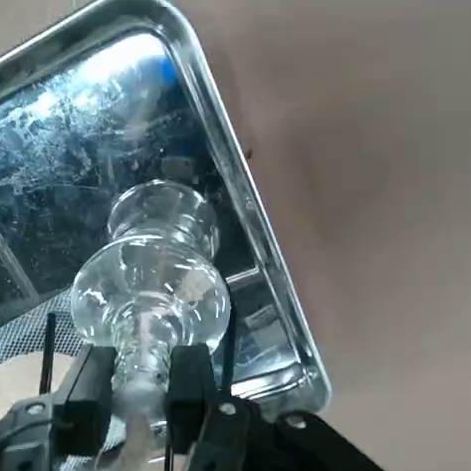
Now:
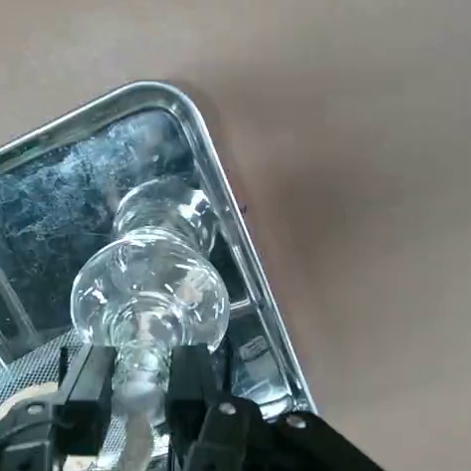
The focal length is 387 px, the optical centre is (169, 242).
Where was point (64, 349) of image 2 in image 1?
[51, 315]
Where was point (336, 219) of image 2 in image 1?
[357, 165]
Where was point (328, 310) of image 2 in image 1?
[344, 270]
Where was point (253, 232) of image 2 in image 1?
[259, 179]
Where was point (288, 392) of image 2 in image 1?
[296, 360]
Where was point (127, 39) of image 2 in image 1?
out of view
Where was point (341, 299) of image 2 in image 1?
[359, 258]
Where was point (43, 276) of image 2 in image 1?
[24, 235]
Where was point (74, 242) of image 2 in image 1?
[56, 196]
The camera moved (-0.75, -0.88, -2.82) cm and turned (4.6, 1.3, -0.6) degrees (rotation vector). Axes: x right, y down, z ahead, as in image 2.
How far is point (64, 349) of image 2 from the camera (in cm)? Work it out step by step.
Same point in image 1: (51, 315)
Lens distortion: small
Corrected for the turn = (51, 315) rotated by (-4.6, -1.3, 0.6) degrees = (38, 347)
Disparity in x = 38 - 64 = -26 px
Pixels from centre = 38 - 169 = -131 px
Depth = (focal length * move right - pixels from centre * move ahead) / disparity = (387 * (-0.75) - (-131) * (-2.82)) / (-26) = (-290.25 - 369.42) / (-26) = -659.67 / (-26) = 25.4 cm
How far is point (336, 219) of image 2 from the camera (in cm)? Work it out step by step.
Same point in image 1: (357, 165)
Lens distortion: small
Corrected for the turn = (357, 165) rotated by (-4.6, -1.3, 0.6) degrees = (345, 199)
Disparity in y = 199 - 219 = -20 px
Pixels from centre = 199 - 242 = -43 px
Depth = (focal length * move down - pixels from centre * move ahead) / disparity = (387 * (-0.88) - (-43) * (-2.82)) / (-20) = (-340.56 - 121.26) / (-20) = -461.82 / (-20) = 23.1 cm
